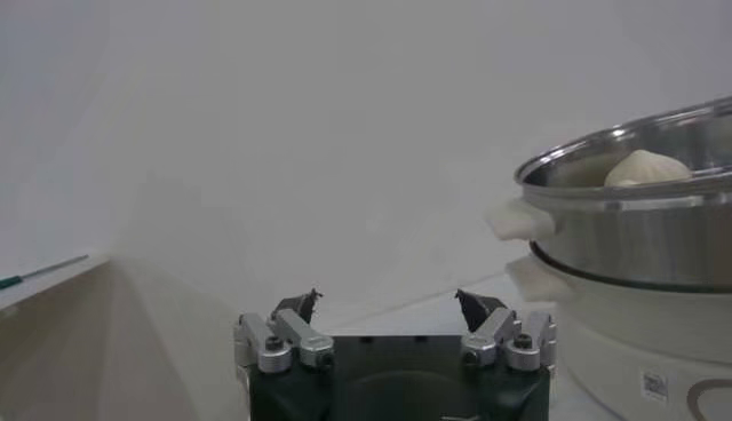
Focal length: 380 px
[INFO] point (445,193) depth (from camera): 0.643 meters
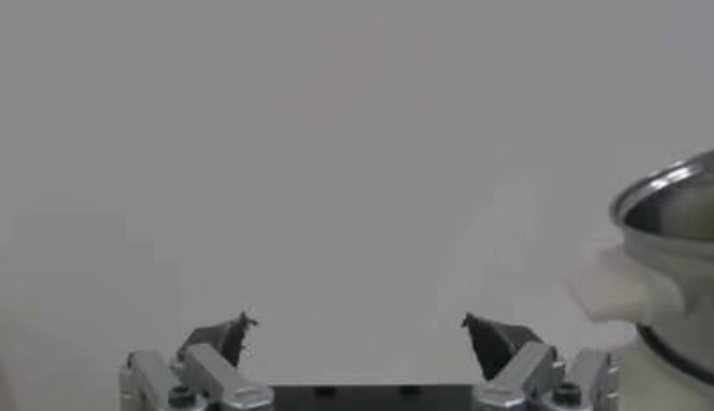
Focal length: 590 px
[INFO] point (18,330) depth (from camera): 0.614 meters
